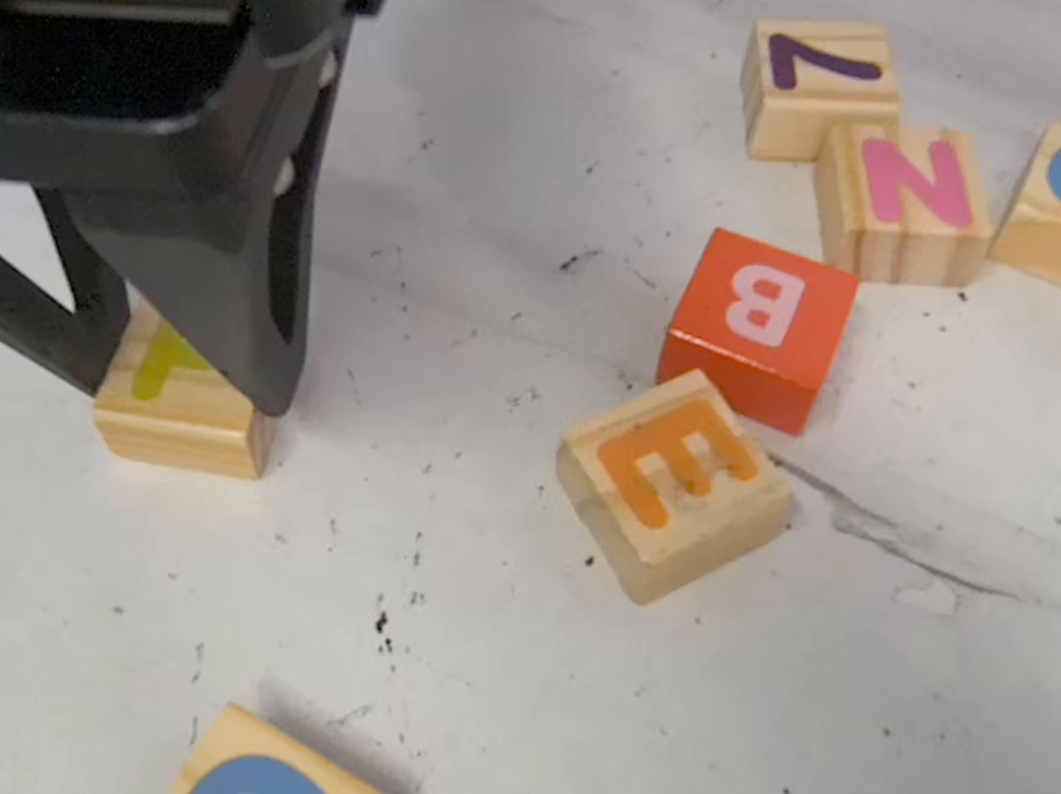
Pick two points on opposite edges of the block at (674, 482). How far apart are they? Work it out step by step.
Actual size ≈ 3.2 cm
Edges: (588, 529), (751, 441)
Size in the image = sqrt((751 - 588)^2 + (529 - 441)^2) = 185 px
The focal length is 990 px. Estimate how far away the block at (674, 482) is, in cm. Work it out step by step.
Distance = focal length * actual size / size in the image = 990 * 3.2 / 185 = 17.1 cm
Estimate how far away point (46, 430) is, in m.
0.196
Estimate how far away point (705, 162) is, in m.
0.229
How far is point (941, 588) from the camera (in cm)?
17.6
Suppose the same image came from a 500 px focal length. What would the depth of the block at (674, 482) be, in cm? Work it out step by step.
Distance = focal length * actual size / size in the image = 500 * 3.2 / 185 = 8.6 cm
